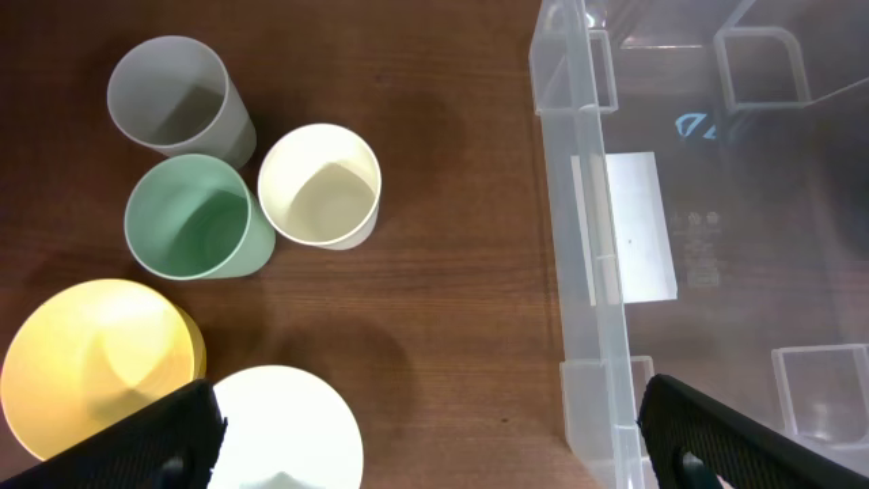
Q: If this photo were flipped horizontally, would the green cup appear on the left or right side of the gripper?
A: Right.
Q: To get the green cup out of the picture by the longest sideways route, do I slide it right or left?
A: Right.
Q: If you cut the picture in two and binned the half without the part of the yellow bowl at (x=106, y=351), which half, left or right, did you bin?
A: Right.
